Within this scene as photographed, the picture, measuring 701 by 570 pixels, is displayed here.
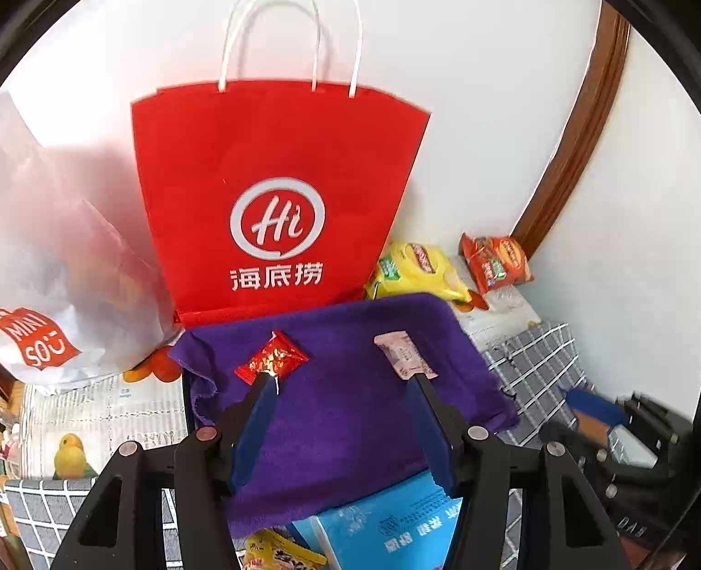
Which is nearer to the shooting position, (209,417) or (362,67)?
(209,417)

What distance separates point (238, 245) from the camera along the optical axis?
0.239 meters

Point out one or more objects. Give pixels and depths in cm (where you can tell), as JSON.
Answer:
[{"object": "white plastic bag", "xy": [40, 273]}, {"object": "purple towel", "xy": [346, 400], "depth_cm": 28.5}, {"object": "red candy packet", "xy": [270, 357], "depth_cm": 28.0}, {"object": "pink snack packet", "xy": [403, 355], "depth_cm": 32.3}, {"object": "red paper bag", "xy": [278, 200], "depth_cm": 22.3}]

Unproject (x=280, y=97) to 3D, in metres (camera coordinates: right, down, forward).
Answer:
(-0.047, -0.131, 0.160)

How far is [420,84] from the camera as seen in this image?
27.8cm

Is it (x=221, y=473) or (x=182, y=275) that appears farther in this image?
(x=182, y=275)

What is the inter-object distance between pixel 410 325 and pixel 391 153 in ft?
0.767

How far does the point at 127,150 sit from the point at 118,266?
0.402 feet

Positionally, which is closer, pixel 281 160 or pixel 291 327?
pixel 281 160

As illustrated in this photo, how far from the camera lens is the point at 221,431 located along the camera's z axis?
0.232ft

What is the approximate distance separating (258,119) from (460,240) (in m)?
0.477

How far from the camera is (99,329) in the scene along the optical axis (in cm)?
18.1

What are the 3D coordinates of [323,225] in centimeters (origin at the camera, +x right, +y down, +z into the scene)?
(-2.5, -5.5, 25.7)

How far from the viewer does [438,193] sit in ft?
1.416

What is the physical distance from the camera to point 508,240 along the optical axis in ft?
1.811

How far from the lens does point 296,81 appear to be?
0.226 meters

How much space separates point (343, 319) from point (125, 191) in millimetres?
306

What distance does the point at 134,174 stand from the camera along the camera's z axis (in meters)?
0.219
